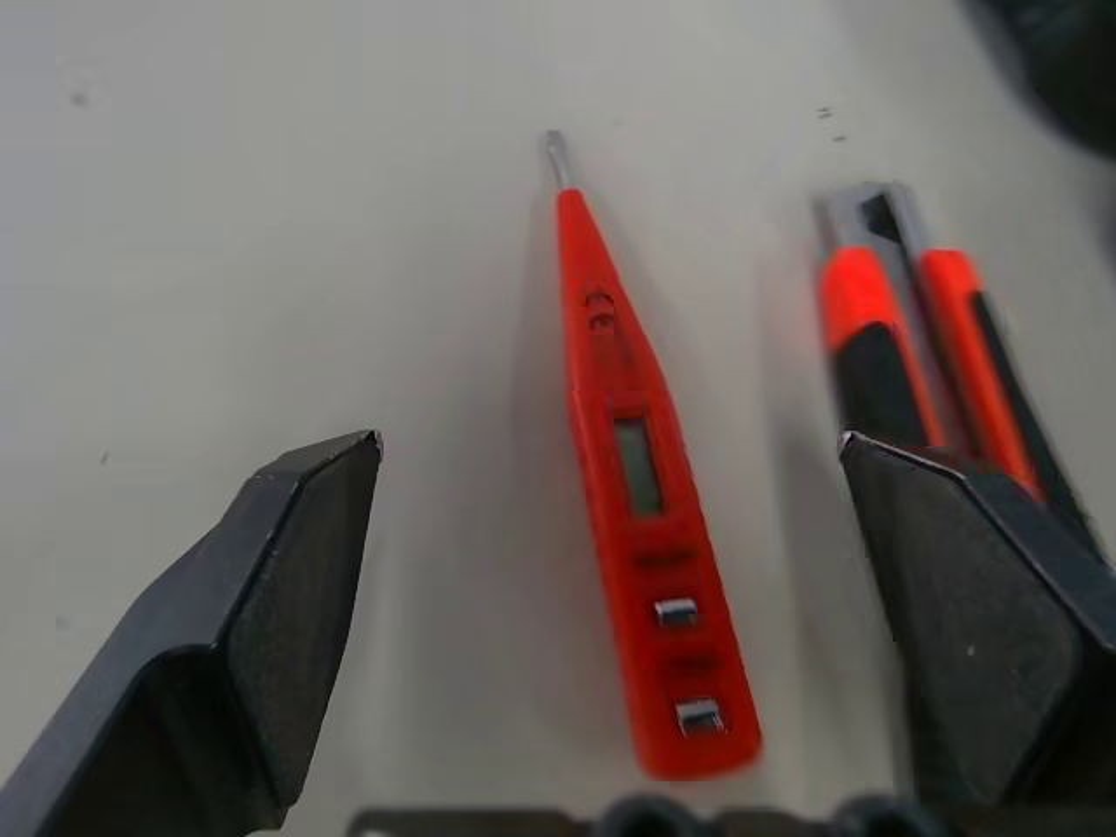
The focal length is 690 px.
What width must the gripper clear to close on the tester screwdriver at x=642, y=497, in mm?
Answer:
~16 mm
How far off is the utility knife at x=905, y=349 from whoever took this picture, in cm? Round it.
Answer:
~12 cm
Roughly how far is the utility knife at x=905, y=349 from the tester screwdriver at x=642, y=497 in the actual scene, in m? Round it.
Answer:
~0.05 m
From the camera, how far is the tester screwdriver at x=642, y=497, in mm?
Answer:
~103 mm
